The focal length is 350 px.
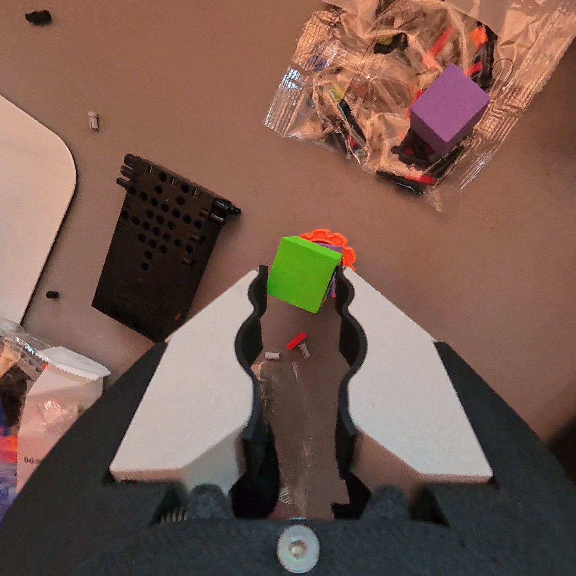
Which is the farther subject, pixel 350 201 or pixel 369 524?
pixel 350 201

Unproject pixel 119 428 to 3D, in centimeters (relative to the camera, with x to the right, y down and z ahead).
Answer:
(-3.4, 2.9, 7.0)

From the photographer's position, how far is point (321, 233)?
0.210m

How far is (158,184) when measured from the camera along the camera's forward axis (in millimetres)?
219

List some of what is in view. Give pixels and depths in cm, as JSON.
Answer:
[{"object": "black perforated plate", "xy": [165, 243], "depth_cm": 22.3}, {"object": "green cube", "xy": [301, 279], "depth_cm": 14.3}]

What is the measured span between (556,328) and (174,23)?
0.294 meters

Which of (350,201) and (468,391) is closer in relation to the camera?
(468,391)

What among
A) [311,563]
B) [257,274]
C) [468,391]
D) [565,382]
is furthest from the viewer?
[565,382]

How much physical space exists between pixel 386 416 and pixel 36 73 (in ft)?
1.055

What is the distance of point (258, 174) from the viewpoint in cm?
22.7

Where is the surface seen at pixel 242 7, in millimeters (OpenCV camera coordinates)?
(-26, -164, 217)

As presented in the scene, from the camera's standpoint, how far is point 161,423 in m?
0.071

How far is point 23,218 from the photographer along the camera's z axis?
27.3 cm

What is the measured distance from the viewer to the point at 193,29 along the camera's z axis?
0.741 feet

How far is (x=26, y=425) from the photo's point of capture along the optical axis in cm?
25.3

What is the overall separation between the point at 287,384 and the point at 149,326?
10.1 cm

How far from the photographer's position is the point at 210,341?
94 mm

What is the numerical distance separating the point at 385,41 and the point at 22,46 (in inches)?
9.72
